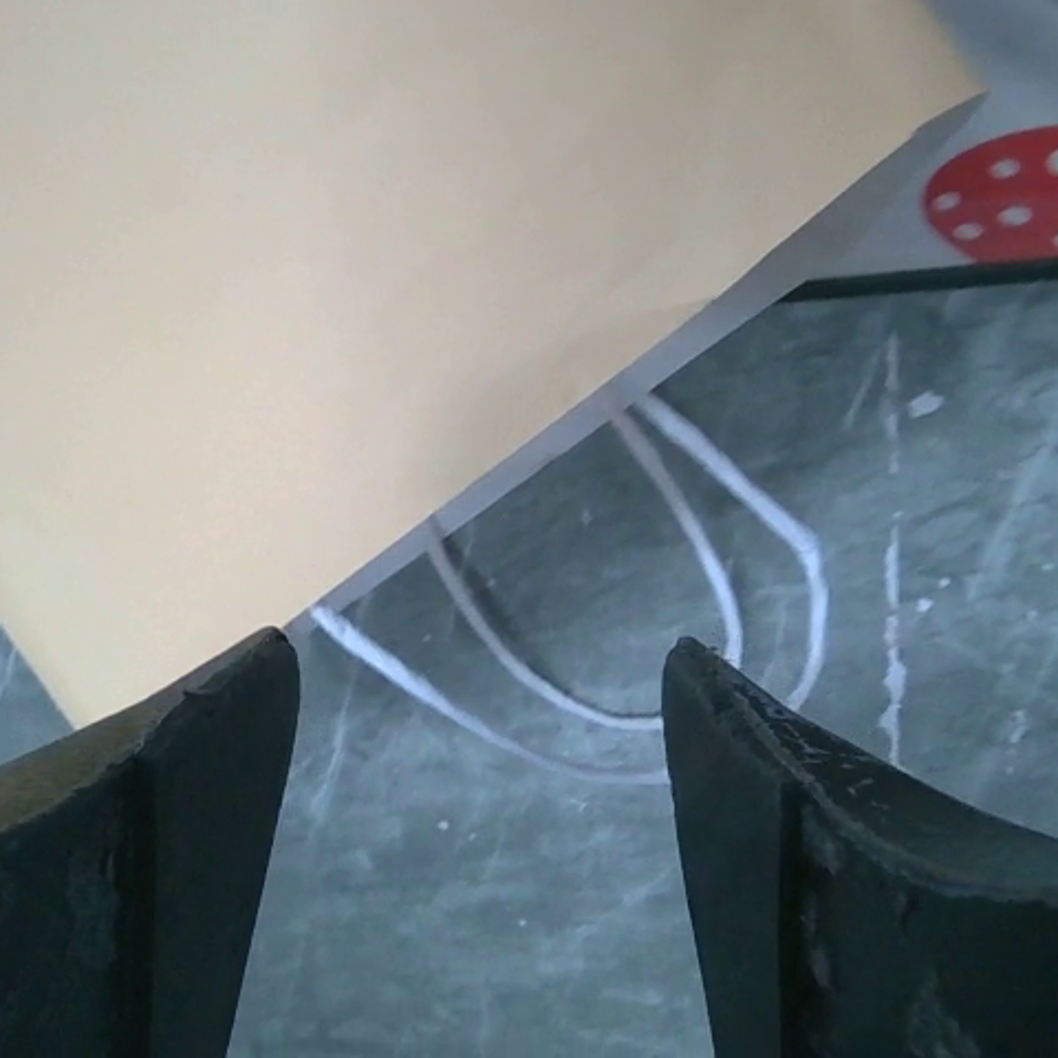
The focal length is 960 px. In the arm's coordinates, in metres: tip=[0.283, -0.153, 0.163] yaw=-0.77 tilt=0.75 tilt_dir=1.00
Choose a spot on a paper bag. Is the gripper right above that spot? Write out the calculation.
Paper bag: pixel (203, 263)
Spot straight below the gripper: (587, 515)
Error right in the picture ≈ -0.065 m
Error up in the picture ≈ 0.064 m
Picture right, in the arm's axes = (cos(yaw), sin(yaw)) = (cos(-0.77), sin(-0.77)) = (0.718, -0.696)
Picture up, in the arm's axes = (-sin(yaw), cos(yaw)) = (0.696, 0.718)
Move = error right · picture right + error up · picture up = -0.065 · (0.718, -0.696) + 0.064 · (0.696, 0.718) = (-0.002, 0.091) m
Goal = tip + move = (0.283, -0.153) + (-0.002, 0.091) = (0.281, -0.062) m
Distance to move = √((-0.002)² + 0.091²) = 0.091 m
Lined up (within 0.02 m)? 0.091 ≥ 0.02, so no
